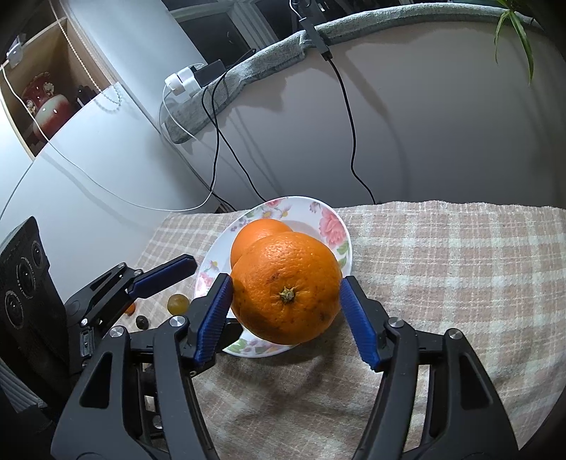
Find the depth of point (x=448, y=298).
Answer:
12.9 cm
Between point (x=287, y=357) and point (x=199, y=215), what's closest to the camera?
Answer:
Point (x=287, y=357)
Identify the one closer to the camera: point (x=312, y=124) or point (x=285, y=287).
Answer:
Point (x=285, y=287)
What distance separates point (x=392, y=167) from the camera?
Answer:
33.8 cm
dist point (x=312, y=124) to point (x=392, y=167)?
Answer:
15.6 cm
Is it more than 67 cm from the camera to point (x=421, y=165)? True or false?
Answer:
False
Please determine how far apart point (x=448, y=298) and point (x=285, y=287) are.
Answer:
13.4 cm
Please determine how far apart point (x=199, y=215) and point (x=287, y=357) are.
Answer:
33.1 cm
